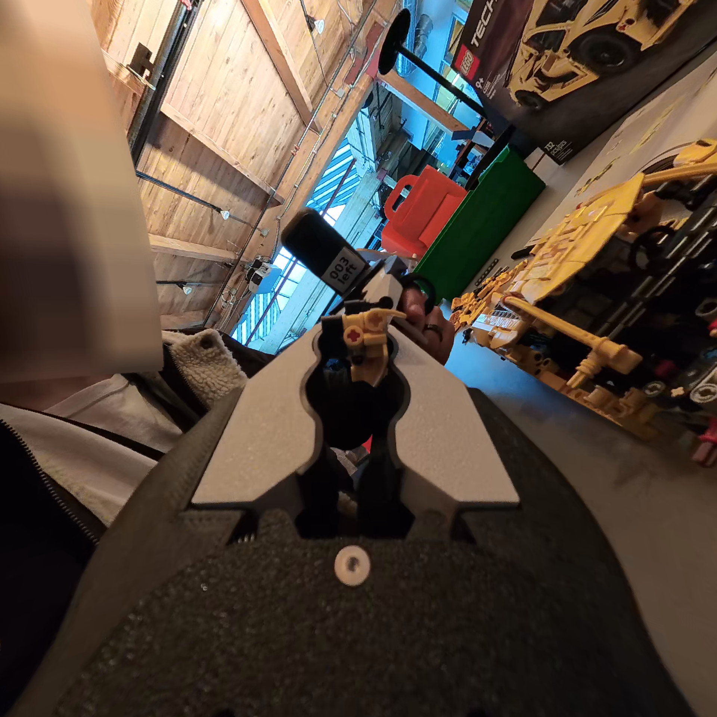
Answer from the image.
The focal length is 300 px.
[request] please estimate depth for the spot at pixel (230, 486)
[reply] 66 millimetres
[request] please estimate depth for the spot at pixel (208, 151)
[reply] 3558 millimetres
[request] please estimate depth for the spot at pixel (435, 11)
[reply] 4615 millimetres
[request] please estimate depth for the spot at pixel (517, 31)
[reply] 411 millimetres
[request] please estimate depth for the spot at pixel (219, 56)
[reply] 2929 millimetres
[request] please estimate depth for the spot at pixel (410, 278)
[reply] 236 millimetres
